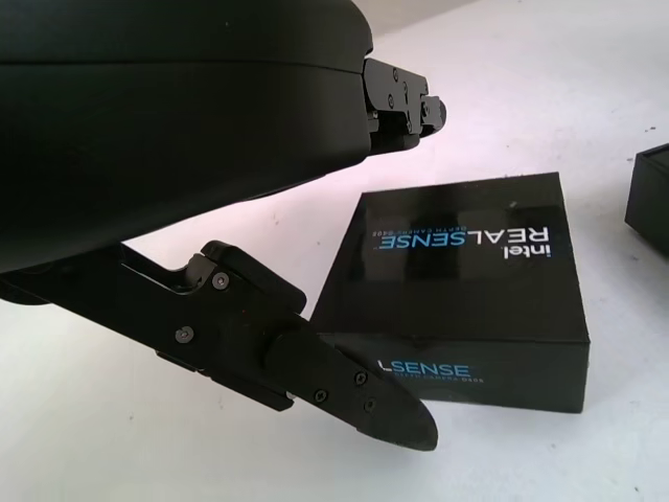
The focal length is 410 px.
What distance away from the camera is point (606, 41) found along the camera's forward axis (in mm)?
283

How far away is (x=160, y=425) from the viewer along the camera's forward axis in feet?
0.64

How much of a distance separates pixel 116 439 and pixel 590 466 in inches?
7.91

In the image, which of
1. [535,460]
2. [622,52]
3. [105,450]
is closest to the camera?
[535,460]

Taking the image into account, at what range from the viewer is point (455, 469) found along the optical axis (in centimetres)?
14.4

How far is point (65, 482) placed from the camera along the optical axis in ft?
0.62

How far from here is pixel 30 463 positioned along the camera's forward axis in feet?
0.67

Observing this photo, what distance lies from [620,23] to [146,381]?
15.29 inches

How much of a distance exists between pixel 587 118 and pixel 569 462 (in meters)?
0.20

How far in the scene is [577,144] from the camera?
23.0 centimetres

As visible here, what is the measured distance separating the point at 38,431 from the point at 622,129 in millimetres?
359

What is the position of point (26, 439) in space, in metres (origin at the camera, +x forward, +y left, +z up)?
(0.215, 0.162, -0.102)

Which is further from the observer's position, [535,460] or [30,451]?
[30,451]

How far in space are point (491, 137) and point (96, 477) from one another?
28.1 cm

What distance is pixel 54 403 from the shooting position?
8.87 inches

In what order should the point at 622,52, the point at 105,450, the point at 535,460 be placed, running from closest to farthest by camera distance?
the point at 535,460 → the point at 105,450 → the point at 622,52

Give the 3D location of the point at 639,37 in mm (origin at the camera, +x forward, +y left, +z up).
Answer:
(273, -205, 140)

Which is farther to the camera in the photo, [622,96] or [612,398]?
[622,96]

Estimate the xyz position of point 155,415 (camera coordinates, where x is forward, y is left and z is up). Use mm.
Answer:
(199, 87, -83)

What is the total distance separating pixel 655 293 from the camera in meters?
0.17

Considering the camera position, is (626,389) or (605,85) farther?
(605,85)

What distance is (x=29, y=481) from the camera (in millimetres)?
197

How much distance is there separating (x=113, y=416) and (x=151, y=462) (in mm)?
39
